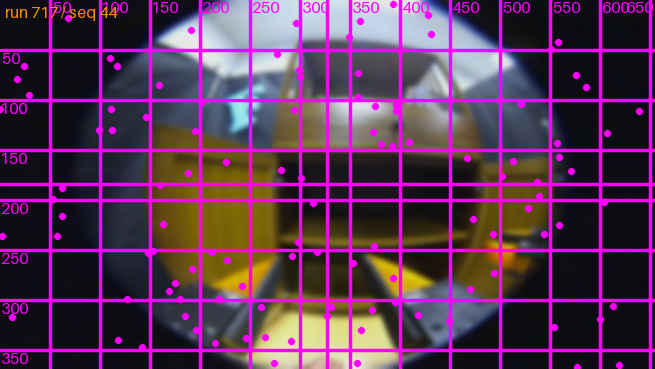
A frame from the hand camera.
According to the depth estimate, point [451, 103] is 60.4 centimetres from the camera.
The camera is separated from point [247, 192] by 25.4 centimetres.
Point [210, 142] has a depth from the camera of 16.2 centimetres.
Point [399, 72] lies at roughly 54.6 centimetres from the camera.
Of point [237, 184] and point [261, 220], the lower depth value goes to point [237, 184].
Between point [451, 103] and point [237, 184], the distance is 106.5 centimetres.
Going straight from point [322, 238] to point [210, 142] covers 31.5 centimetres.
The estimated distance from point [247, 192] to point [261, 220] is 7.8 centimetres.
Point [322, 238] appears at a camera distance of 36.3 centimetres.
